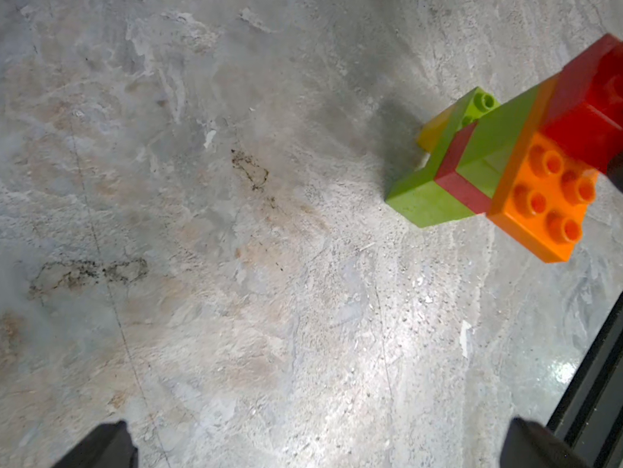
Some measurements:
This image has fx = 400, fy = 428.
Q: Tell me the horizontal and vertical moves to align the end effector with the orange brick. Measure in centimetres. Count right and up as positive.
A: [8.8, 2.7]
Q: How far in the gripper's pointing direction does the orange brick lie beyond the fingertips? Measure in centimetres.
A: 7.7
